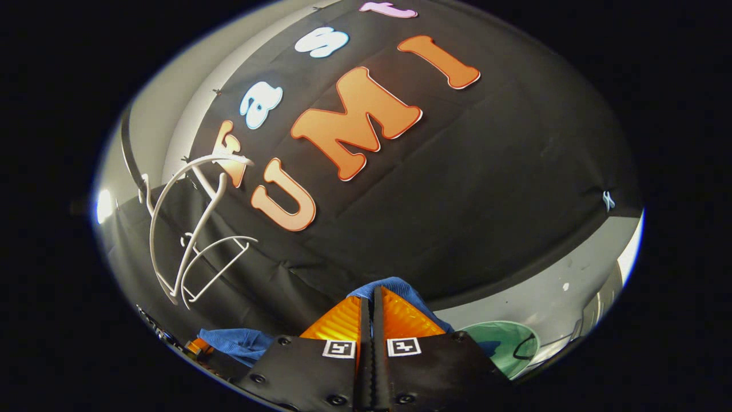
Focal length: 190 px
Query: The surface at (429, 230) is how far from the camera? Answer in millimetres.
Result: approximately 697 mm
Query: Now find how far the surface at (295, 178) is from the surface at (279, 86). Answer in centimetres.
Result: approximately 47.0 cm
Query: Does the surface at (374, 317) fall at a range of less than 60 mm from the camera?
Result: no
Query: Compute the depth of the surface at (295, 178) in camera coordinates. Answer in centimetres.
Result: approximately 65.7 cm
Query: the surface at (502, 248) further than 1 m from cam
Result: no
